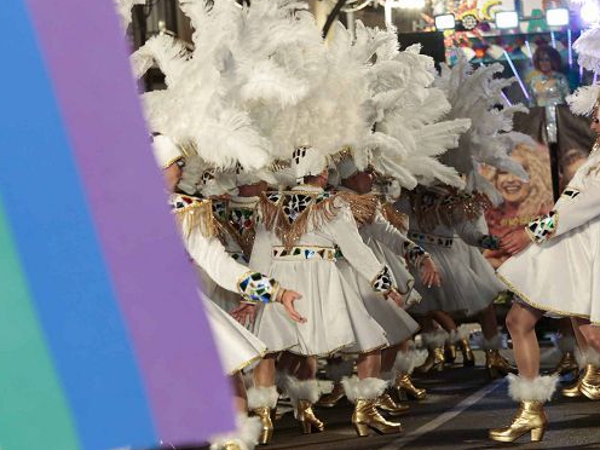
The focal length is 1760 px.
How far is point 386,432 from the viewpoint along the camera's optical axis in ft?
38.5

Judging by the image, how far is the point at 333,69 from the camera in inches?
511

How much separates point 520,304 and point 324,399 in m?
4.23

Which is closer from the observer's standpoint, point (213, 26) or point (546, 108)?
point (213, 26)

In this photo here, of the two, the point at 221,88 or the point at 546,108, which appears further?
the point at 546,108

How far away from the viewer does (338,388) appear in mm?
15018

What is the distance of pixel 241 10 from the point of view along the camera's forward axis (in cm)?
1164

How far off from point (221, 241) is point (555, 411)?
282cm

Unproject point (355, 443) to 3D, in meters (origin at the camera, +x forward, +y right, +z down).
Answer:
(11.30, 0.35, 1.40)

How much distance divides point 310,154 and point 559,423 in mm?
2489

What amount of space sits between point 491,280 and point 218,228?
5.00 m

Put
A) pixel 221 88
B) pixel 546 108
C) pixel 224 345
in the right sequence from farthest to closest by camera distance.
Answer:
pixel 546 108 → pixel 221 88 → pixel 224 345

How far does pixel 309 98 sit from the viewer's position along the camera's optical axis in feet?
41.2

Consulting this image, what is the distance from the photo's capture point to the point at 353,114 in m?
12.7

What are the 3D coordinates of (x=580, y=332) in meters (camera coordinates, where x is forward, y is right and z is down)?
(11.41, 1.82, 0.69)

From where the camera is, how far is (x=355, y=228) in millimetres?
12053

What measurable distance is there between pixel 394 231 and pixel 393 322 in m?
1.25

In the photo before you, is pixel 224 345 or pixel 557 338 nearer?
pixel 224 345

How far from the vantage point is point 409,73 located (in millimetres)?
14390

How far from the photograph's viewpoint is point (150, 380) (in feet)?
11.1

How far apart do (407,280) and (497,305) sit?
1005 cm

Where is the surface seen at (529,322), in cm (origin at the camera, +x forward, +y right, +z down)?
(1102, 144, 61)

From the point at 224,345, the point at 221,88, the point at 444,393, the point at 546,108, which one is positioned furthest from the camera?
the point at 546,108
